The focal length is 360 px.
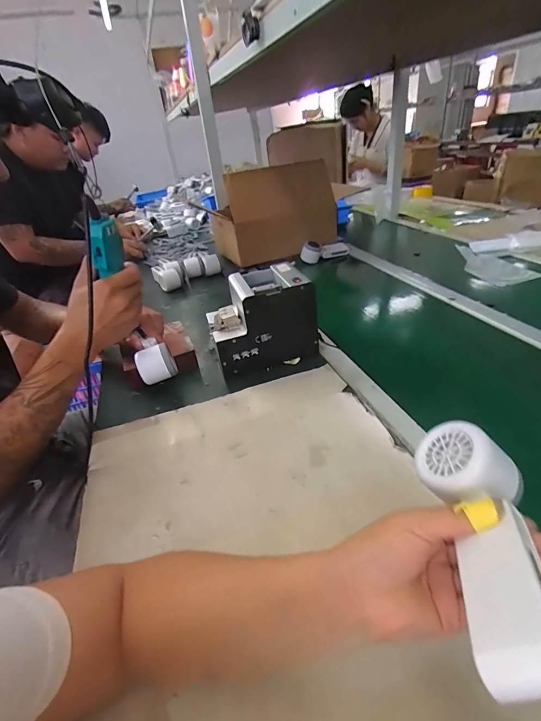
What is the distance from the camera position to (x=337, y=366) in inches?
24.37

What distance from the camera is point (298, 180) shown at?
103.4 cm

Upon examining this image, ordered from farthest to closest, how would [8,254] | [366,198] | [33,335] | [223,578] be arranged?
1. [366,198]
2. [8,254]
3. [33,335]
4. [223,578]

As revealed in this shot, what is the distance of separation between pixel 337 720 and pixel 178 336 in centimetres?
59.3

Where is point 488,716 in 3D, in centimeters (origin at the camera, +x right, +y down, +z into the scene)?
(14.9, 24.3, 24.7)

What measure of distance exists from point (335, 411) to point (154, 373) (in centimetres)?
29.9

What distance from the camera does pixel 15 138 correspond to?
109.3cm

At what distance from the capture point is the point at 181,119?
2.082m

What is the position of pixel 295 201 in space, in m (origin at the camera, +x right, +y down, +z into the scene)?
(0.075, -0.477, 1.090)

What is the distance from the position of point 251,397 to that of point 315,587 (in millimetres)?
383

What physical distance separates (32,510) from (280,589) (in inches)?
22.47

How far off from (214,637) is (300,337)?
475 millimetres

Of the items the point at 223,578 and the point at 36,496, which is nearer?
the point at 223,578

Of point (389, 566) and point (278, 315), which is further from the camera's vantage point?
point (278, 315)

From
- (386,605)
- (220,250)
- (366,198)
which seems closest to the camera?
(386,605)

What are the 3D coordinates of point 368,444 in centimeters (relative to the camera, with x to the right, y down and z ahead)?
(12.9, 11.0, 47.5)

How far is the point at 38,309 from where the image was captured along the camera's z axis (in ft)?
2.494

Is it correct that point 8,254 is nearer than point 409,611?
No

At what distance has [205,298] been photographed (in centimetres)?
97.9

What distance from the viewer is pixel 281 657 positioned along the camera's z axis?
22.3 centimetres

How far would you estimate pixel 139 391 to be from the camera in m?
0.642

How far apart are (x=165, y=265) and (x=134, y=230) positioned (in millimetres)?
334

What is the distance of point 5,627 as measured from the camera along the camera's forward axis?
0.204 metres
